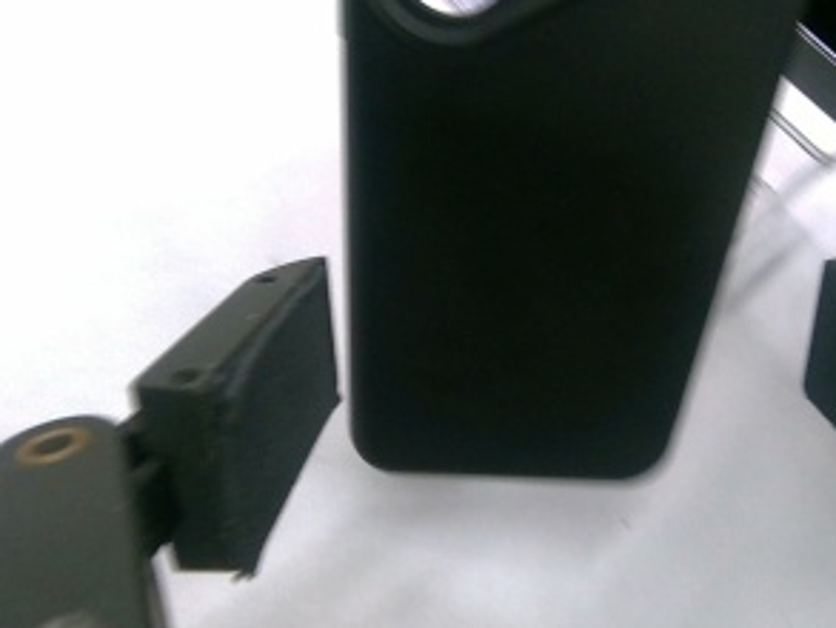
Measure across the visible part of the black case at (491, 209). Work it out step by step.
Actual span: about 7.4 cm
Endpoints: (349, 209), (737, 209)
Span in the image = 737 - 349 = 388 px
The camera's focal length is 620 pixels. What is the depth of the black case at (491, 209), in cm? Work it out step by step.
Distance = focal length * actual span / span in the image = 620 * 7.4 / 388 = 11.8 cm
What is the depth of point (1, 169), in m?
0.182
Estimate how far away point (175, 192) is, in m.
0.201
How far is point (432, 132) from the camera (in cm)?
10.9
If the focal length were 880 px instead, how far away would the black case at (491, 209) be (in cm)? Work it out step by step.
Distance = focal length * actual span / span in the image = 880 * 7.4 / 388 = 16.8 cm
